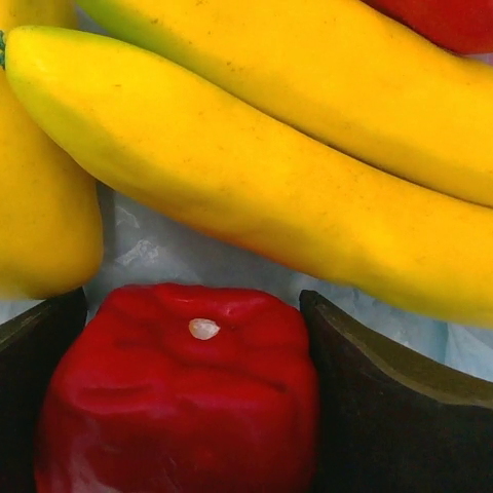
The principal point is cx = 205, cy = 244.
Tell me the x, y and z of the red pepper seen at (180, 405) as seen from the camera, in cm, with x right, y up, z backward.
[-0.5, -3.3, -9.1]

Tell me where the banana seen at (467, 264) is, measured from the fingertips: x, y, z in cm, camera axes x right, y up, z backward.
[7.1, 1.4, 3.8]

